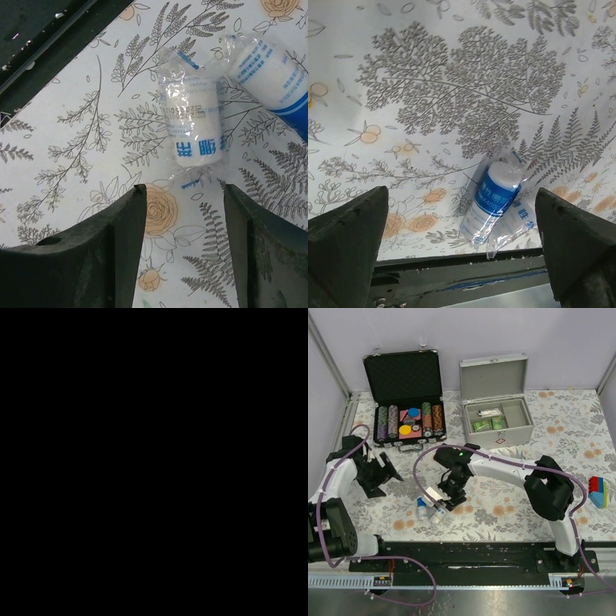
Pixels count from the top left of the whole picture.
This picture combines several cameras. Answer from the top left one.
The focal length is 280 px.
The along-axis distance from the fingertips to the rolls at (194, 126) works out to 1.5 in.
